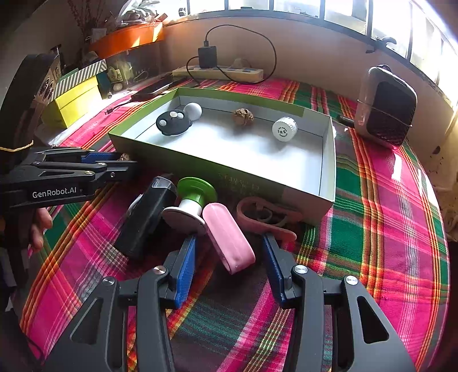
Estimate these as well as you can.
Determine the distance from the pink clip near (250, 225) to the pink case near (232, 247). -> Just about 2.5 cm.
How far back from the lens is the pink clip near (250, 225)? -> That's 12.0 cm.
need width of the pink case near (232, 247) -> 1.9 cm
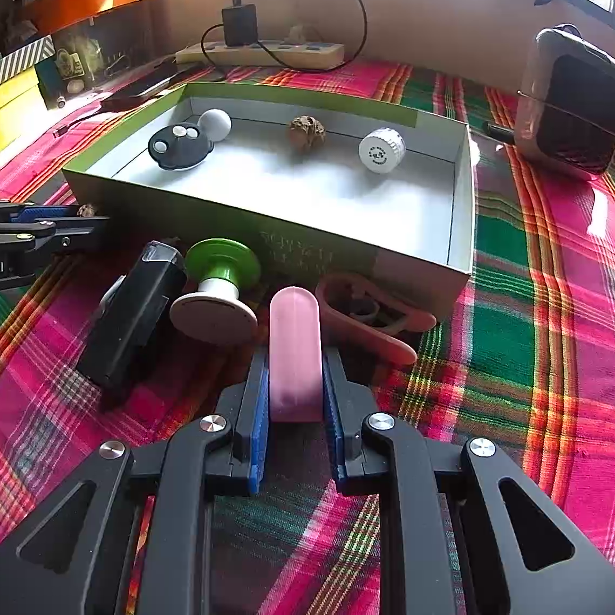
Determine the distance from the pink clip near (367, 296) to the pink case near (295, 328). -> Just about 3.5 cm.
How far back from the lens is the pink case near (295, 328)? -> That's 11.4 cm.
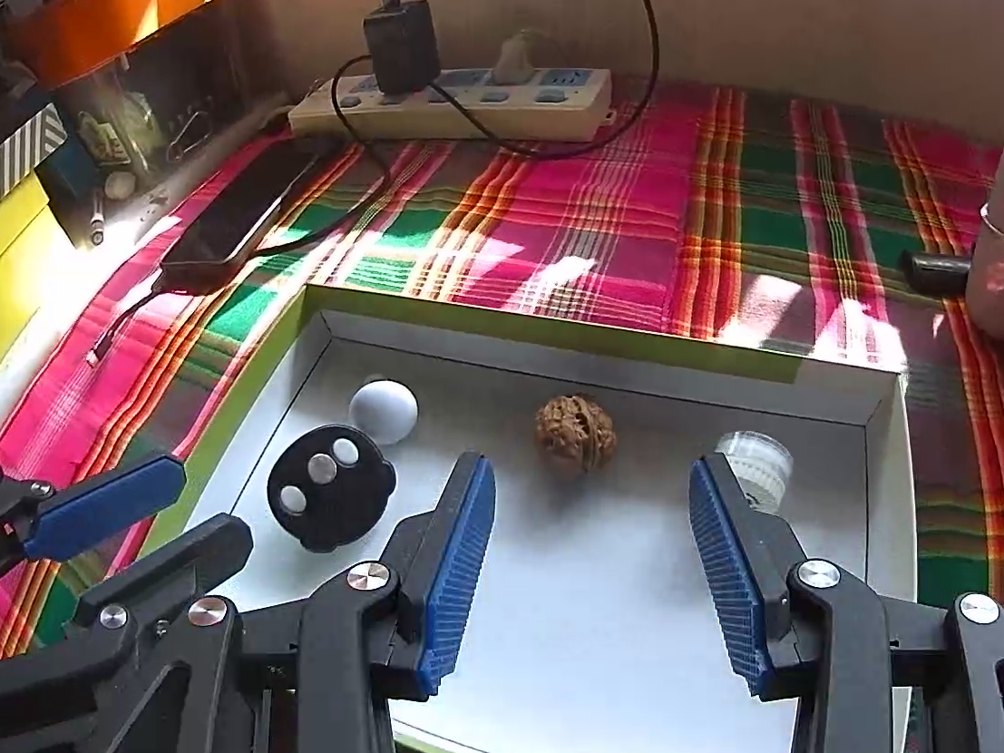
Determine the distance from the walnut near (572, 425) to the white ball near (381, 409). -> Just about 7.0 cm.
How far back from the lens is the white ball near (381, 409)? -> That's 19.1 cm.
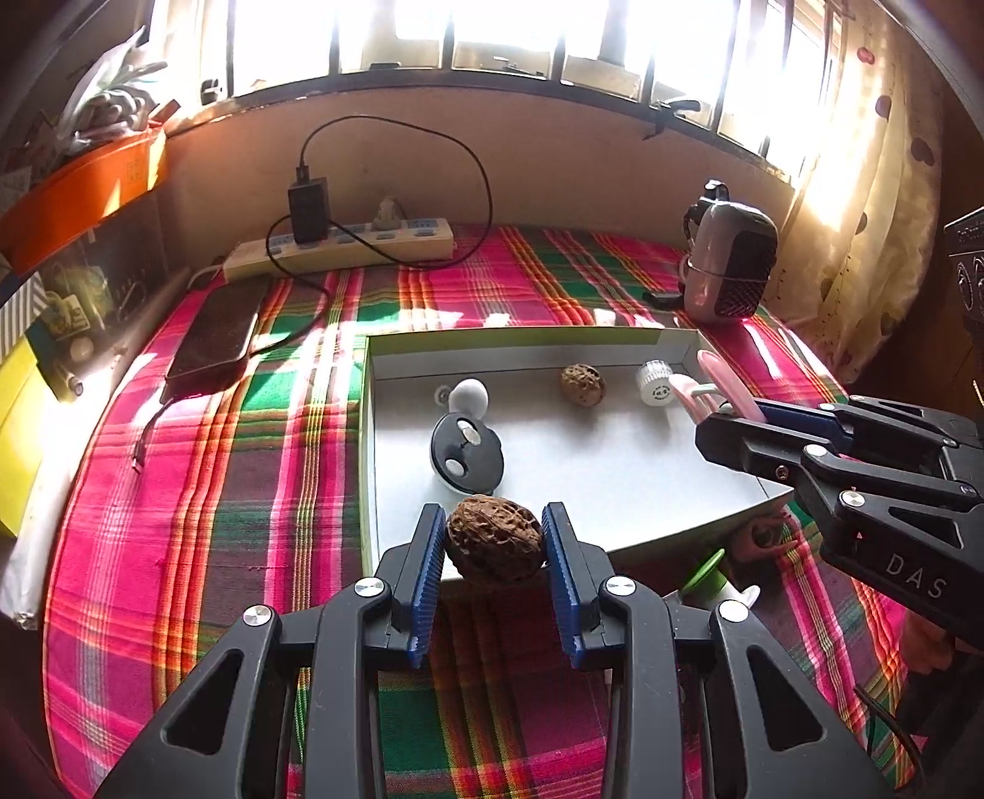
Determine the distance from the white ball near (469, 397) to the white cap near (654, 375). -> Just about 12.0 cm.
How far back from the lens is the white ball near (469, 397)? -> That's 20.1 cm.
